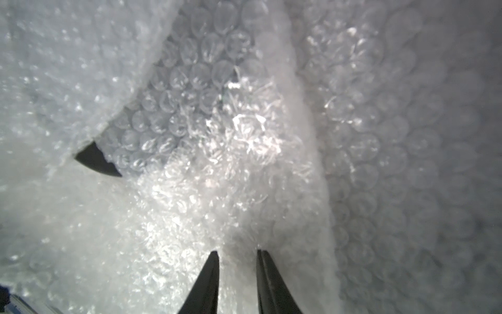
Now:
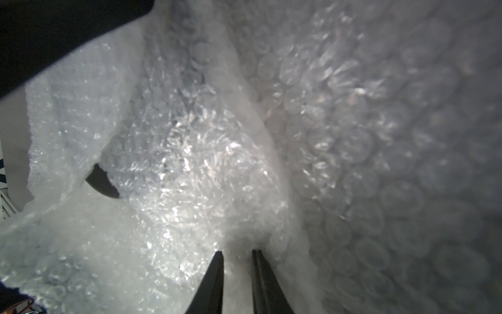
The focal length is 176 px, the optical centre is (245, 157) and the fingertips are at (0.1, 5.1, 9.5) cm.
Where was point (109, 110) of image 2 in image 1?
[120, 68]
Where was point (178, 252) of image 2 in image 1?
[184, 238]
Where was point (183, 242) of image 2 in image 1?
[192, 230]
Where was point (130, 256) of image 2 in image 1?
[123, 237]
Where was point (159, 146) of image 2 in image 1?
[181, 124]
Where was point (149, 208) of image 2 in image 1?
[162, 193]
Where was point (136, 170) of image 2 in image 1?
[150, 150]
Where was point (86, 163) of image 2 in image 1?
[87, 132]
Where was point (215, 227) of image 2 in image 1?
[233, 220]
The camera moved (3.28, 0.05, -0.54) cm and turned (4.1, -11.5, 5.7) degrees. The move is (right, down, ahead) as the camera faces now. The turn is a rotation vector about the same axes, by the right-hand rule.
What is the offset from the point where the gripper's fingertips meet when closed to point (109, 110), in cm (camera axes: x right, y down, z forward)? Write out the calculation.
Same point in image 1: (120, 68)
Lens distortion: small
Corrected for the turn = (120, 68) rotated by (-4.1, 11.5, -5.7) degrees = (163, 101)
Parallax in x = 163 - 109 = 54 px
Pixels from centre = 163 - 245 = -82 px
Depth = (focal length * move right - pixels from centre * move ahead) / parallax = (176 * 3.28 - (-82) * (-0.54)) / 54 = (577.28 - 44.28) / 54 = 533 / 54 = 9.9 cm
Right of the camera ≈ -7.7 cm
Down from the camera ≈ -2.4 cm
Offset = (right, down, depth) - fingertips = (-7.7, -2.4, 9.9) - (0.1, 5.1, 9.5) = (-7.8, -7.5, 0.4) cm
If I closed now, would that point be between the fingertips? no
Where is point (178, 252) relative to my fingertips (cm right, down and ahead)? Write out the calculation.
Same point in image 1: (184, 238)
Lens distortion: small
Corrected for the turn = (184, 238) rotated by (-4.1, 11.5, -5.7) degrees = (229, 254)
Parallax in x = 229 - 178 = 51 px
Pixels from centre = 229 - 245 = -16 px
Depth = (focal length * move right - pixels from centre * move ahead) / parallax = (176 * 3.28 - (-16) * (-0.54)) / 51 = (577.28 - 8.64) / 51 = 568.64 / 51 = 11.1 cm
Right of the camera ≈ -4.2 cm
Down from the camera ≈ 5.6 cm
Offset = (right, down, depth) - fingertips = (-4.2, 5.6, 11.1) - (0.1, 5.1, 9.5) = (-4.3, 0.5, 1.6) cm
If I closed now, would that point be between the fingertips? maybe
